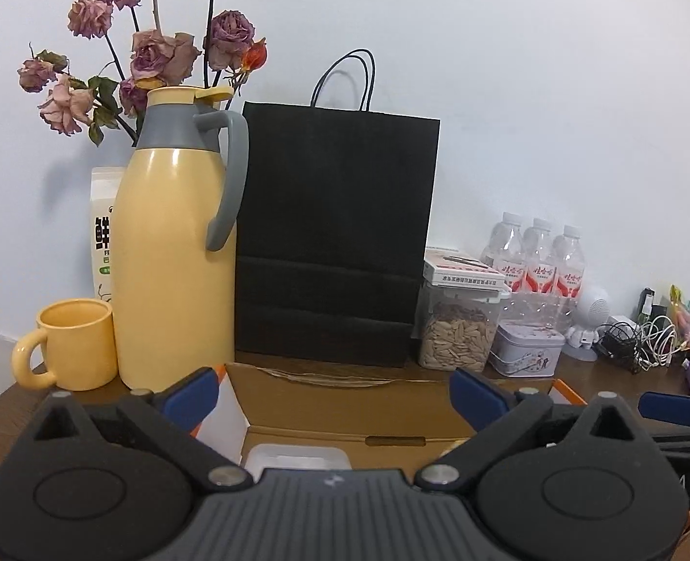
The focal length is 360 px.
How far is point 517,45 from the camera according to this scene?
0.48m

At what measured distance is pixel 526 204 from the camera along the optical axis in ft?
1.81

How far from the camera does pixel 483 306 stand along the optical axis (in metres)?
0.45

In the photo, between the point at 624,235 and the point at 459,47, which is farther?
the point at 624,235

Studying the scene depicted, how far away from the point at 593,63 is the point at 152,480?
0.81m

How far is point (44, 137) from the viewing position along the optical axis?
0.49 metres

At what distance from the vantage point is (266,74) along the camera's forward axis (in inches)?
19.39

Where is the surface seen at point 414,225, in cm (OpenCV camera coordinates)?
(8.6, -6.8, 44.1)

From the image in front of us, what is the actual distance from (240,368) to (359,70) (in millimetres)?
460

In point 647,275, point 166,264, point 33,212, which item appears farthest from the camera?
point 647,275

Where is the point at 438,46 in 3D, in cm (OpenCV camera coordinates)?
(15.3, -37.7, 48.6)

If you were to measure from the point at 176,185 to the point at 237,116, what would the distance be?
83mm

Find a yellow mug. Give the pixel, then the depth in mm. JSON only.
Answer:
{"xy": [69, 344], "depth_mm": 288}

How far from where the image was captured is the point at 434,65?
49.5cm

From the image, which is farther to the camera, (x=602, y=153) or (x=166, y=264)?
(x=602, y=153)

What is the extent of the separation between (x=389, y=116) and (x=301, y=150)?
0.12 meters

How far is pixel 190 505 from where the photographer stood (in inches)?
1.88

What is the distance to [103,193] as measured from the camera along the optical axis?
0.36 metres
